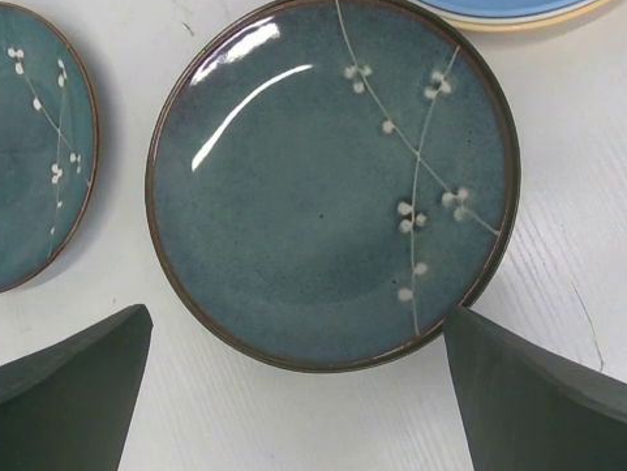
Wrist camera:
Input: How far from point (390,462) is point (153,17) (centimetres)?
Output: 34.4 centimetres
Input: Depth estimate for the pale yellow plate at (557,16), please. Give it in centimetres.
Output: 27.4 centimetres
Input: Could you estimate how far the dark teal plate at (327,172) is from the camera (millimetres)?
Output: 312 millimetres
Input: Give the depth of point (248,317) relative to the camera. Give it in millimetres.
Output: 307 millimetres
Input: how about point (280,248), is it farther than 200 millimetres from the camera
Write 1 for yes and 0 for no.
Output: 1
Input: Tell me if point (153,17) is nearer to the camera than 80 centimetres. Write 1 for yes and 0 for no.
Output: 1
